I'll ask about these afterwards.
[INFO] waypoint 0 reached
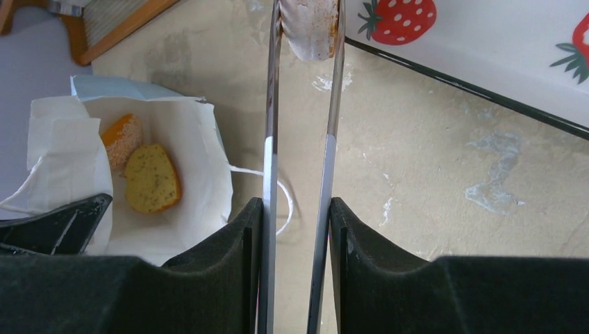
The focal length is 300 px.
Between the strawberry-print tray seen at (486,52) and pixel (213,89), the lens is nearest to the strawberry-print tray seen at (486,52).
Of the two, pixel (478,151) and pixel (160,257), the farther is pixel (160,257).
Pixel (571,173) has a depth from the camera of 0.187 m.
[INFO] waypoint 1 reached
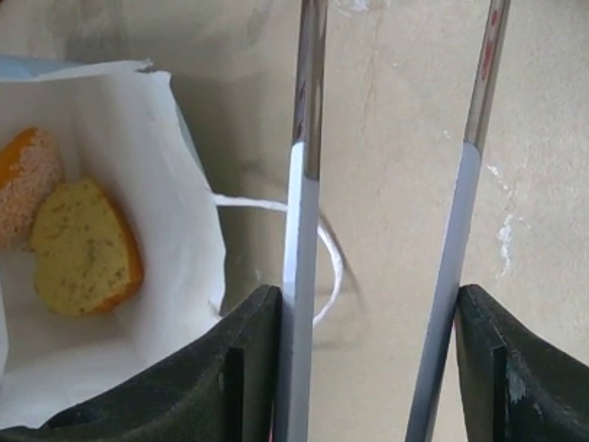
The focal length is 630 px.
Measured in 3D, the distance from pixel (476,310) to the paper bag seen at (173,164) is 0.295 m.
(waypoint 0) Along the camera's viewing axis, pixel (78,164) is 0.305 m out.
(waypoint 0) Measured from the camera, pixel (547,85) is 0.186 m away.
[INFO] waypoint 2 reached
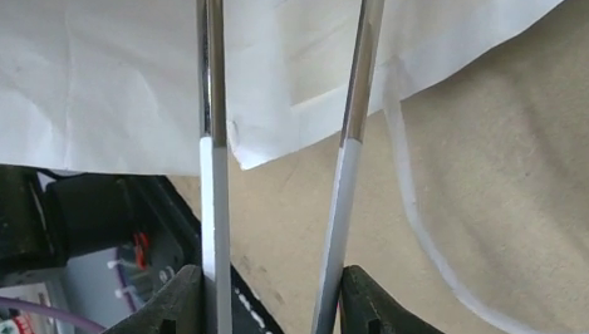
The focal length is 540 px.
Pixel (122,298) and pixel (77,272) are 0.170 m apart.
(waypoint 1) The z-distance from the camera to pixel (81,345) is 0.473 m.
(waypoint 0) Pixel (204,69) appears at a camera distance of 0.408 m.
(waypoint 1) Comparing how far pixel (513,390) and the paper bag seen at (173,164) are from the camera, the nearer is pixel (513,390).
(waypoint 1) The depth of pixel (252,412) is 0.109 m.
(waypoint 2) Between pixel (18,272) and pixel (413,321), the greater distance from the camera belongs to pixel (18,272).
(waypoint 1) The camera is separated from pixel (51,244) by 0.491 m.
